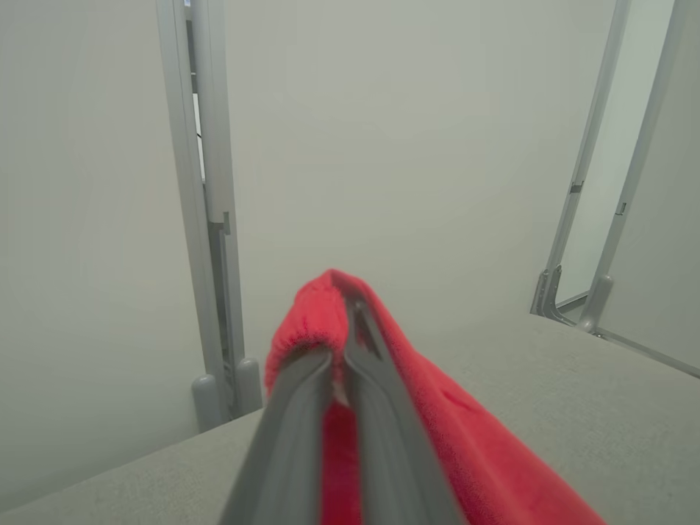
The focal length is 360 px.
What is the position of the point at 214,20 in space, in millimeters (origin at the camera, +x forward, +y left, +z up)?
(441, 165, 294)

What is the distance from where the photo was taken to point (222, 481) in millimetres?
268

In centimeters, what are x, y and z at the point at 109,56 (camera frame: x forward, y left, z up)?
(38.7, 26.1, 22.4)

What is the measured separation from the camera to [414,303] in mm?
825

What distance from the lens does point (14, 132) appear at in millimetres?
357

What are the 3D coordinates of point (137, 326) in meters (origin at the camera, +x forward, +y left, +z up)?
(0.489, 0.294, -0.089)

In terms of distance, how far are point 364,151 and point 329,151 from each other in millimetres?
68

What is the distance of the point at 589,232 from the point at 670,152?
0.926ft

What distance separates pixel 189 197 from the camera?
483 mm

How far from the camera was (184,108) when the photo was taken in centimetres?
44.8

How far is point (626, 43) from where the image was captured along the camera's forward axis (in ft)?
3.12

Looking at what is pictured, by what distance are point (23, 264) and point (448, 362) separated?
505 millimetres

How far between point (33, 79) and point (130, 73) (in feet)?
0.30

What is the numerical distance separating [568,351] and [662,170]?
0.77 m

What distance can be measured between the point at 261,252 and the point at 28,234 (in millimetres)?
287

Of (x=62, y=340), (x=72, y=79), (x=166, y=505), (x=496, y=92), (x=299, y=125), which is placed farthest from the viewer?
(x=496, y=92)

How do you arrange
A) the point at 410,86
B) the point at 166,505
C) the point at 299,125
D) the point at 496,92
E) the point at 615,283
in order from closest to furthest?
the point at 166,505
the point at 299,125
the point at 410,86
the point at 496,92
the point at 615,283

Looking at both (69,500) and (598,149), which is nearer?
(69,500)

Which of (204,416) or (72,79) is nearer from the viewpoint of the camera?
(72,79)

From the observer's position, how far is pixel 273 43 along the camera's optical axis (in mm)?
488

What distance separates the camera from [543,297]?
1.17 metres

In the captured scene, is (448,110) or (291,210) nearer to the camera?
(291,210)

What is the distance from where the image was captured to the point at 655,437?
0.32 m
